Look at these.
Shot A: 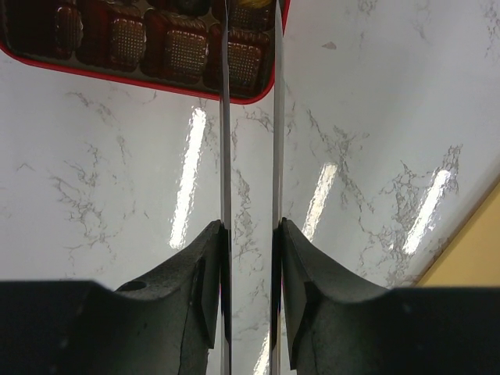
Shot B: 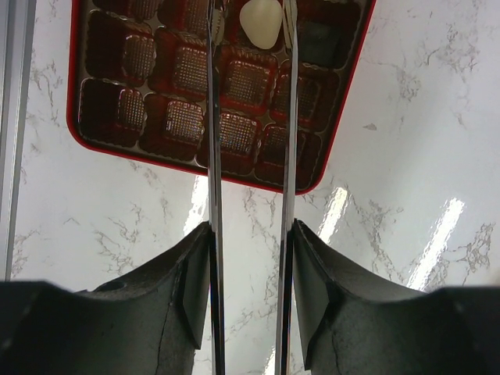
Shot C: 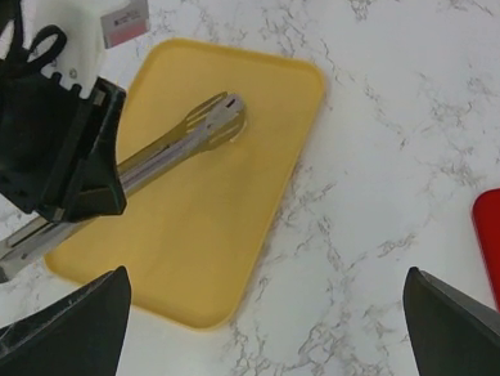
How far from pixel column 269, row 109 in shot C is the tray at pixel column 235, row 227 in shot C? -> 13.9 centimetres
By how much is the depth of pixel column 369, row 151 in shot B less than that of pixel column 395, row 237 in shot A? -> 4.1 centimetres
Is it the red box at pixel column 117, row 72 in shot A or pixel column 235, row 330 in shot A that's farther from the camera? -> pixel column 235, row 330 in shot A
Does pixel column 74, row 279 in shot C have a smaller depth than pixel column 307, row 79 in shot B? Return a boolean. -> false
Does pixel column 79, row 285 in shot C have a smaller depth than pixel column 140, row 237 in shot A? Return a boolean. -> false
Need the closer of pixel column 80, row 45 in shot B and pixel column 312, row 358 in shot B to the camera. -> pixel column 312, row 358 in shot B
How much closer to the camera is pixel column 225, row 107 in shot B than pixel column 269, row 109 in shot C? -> 29.7 centimetres
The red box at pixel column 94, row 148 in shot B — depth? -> 21.4 centimetres
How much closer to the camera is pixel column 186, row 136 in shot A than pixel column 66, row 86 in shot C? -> 4.5 centimetres
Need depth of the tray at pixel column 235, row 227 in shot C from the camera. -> 49.5 centimetres
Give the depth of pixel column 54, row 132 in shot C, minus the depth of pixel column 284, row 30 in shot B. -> 9.6 centimetres
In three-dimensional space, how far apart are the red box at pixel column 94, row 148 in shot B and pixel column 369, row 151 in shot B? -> 22.0 centimetres
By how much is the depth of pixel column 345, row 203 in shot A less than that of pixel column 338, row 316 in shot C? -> 14.2 centimetres
